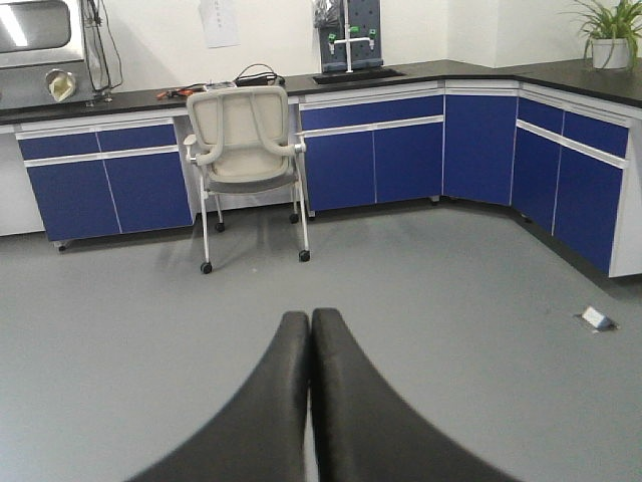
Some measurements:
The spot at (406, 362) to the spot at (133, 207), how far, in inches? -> 68 in
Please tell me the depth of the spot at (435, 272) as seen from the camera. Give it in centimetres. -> 216 cm
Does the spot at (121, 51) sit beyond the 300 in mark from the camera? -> no
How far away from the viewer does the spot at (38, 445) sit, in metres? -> 1.45 m
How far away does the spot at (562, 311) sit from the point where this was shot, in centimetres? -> 182 cm
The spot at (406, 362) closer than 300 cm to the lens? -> yes
